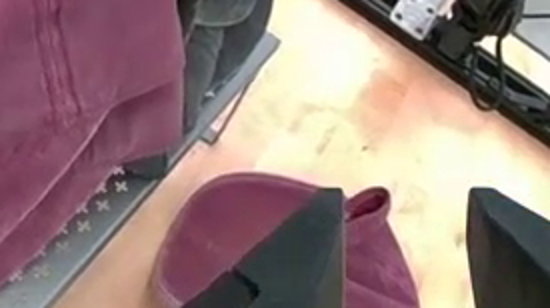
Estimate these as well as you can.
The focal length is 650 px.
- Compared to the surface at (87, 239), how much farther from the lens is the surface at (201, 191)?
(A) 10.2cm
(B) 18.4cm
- B
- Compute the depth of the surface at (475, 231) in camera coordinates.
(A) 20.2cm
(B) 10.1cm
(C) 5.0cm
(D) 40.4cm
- B
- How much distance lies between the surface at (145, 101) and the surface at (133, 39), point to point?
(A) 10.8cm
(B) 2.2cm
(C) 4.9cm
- C
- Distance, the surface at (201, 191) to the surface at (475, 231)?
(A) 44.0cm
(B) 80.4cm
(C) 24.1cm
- A
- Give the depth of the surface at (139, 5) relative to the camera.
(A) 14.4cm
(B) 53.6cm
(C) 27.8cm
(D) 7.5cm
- C
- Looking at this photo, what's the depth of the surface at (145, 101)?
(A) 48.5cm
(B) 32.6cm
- B
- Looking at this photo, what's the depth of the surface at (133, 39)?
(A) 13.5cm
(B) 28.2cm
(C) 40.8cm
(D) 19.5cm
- B
